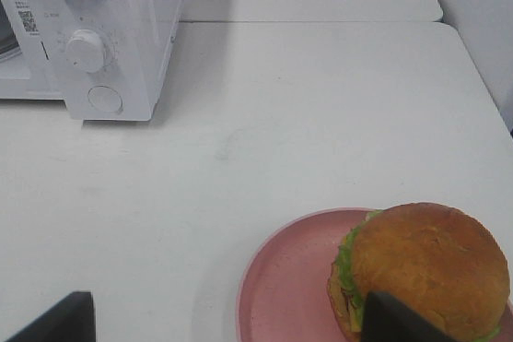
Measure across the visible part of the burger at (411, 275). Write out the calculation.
Actual size ≈ 12.4 cm
Opposite edges: (331, 274), (509, 277)
Size in pixels = sqrt((509 - 331)^2 + (277 - 274)^2) = 178 px
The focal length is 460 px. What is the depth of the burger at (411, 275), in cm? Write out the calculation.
Distance = focal length * actual size / size in pixels = 460 * 12.4 / 178 = 32.0 cm
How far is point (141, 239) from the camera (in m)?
0.44
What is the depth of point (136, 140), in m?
0.52
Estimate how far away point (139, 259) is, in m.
0.42
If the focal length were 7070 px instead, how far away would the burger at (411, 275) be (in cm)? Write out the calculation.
Distance = focal length * actual size / size in pixels = 7070 * 12.4 / 178 = 492.5 cm
